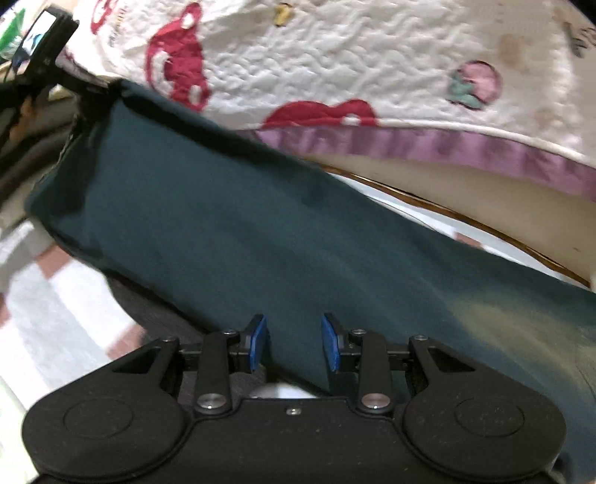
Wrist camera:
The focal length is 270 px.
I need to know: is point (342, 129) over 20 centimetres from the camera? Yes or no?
Yes

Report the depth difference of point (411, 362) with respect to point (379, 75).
About -22.1 centimetres

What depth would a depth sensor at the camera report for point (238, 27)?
About 34.3 centimetres

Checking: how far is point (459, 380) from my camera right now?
About 5.9 centimetres

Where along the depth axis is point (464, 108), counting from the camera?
About 26.6 centimetres

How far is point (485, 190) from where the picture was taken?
About 31.1 centimetres

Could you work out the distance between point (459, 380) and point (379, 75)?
About 37.8 centimetres

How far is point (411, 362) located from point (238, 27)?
About 51.4 centimetres

